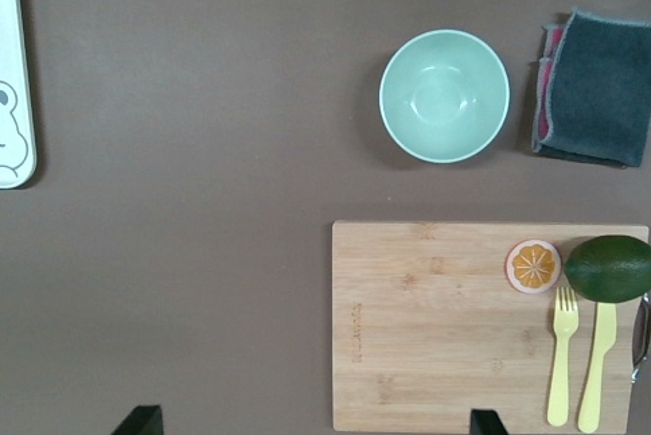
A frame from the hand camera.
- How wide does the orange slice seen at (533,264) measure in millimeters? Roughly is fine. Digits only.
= 56
